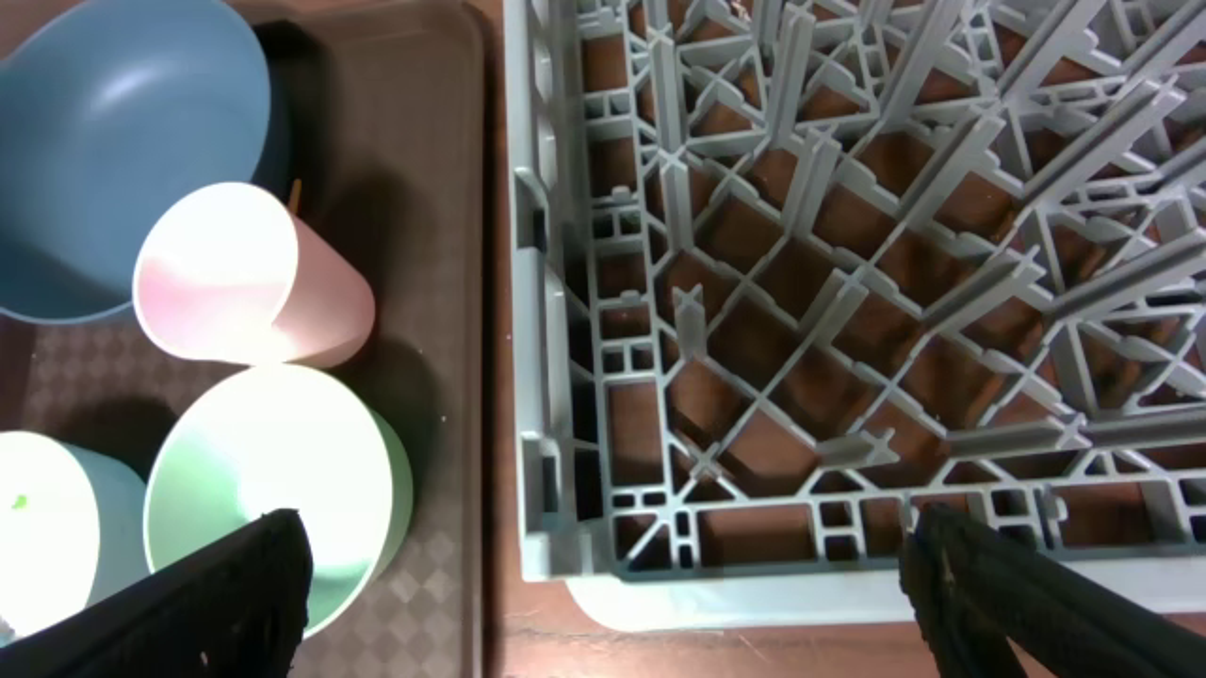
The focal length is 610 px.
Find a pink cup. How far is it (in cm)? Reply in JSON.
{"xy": [253, 298], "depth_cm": 28.5}
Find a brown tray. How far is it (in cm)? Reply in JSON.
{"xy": [379, 66], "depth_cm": 36.5}
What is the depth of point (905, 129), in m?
0.292
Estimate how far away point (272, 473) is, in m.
0.302
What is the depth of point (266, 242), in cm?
27.4
